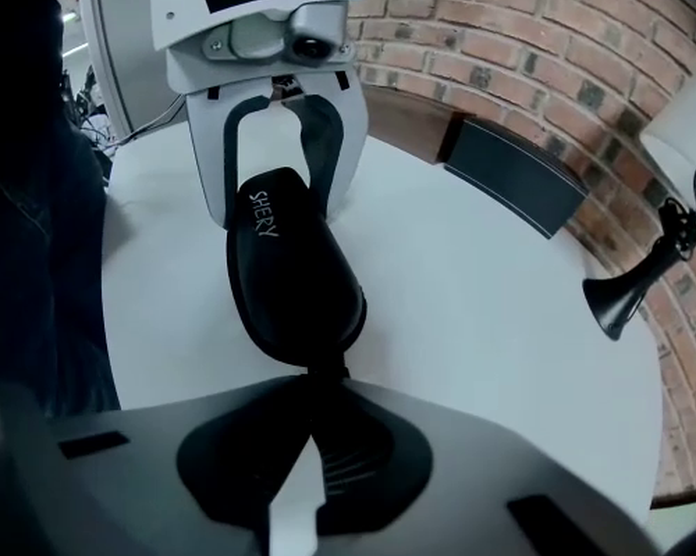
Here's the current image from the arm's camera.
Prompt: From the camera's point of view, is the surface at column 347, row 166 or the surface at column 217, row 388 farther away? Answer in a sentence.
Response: Seen from the camera, of the surface at column 217, row 388 and the surface at column 347, row 166 the further one is the surface at column 347, row 166.

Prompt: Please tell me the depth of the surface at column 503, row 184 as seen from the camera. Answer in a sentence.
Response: From where the picture was taken, the surface at column 503, row 184 is about 0.280 metres away.

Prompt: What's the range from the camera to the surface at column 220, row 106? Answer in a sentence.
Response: The camera's distance to the surface at column 220, row 106 comes out to 0.081 metres.

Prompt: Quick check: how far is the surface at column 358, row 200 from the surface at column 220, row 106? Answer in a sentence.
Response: Between the surface at column 358, row 200 and the surface at column 220, row 106, the distance is 0.179 metres.

